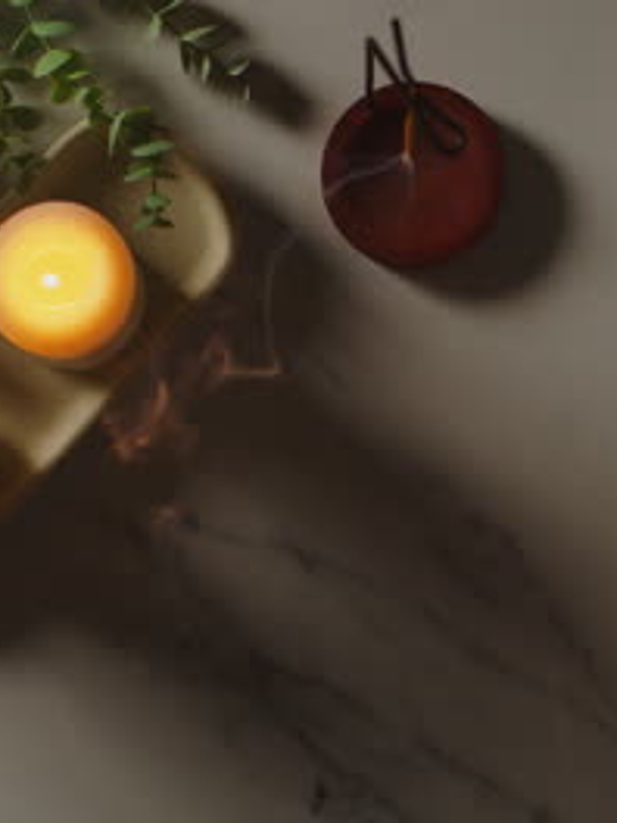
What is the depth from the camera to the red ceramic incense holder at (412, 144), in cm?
63.7
